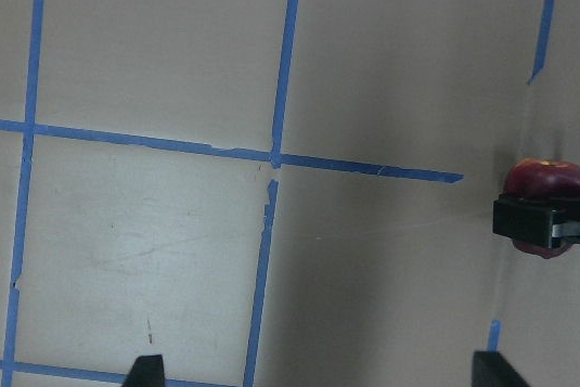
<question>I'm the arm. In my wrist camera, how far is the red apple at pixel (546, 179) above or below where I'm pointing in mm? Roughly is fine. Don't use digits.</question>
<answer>up by thirty millimetres</answer>
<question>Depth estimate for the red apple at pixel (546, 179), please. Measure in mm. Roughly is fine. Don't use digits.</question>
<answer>four hundred twenty-six millimetres</answer>
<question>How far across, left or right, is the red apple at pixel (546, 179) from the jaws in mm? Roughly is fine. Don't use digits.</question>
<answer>right by two hundred fifteen millimetres</answer>
